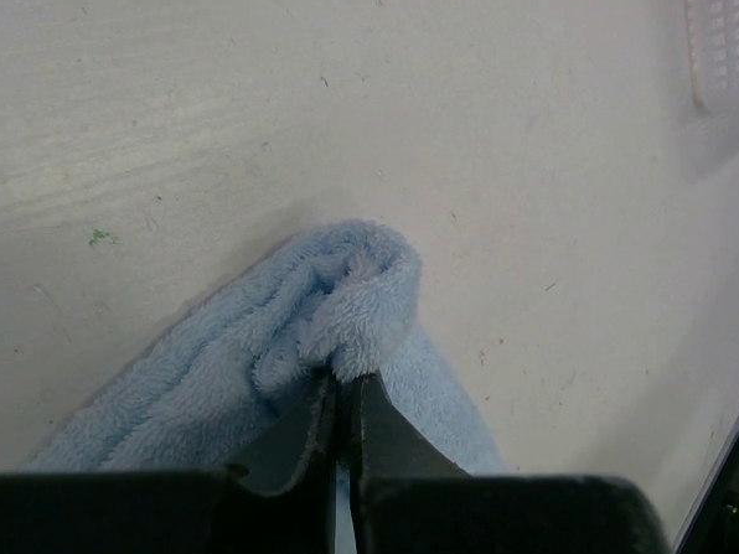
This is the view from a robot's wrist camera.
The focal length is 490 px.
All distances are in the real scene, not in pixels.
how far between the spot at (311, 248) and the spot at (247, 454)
7.9 centimetres.
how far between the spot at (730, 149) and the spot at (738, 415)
26.7 centimetres.
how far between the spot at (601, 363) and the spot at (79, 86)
28.8 centimetres.
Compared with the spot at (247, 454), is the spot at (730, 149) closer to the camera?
No.
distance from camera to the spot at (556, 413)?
25.7 centimetres.
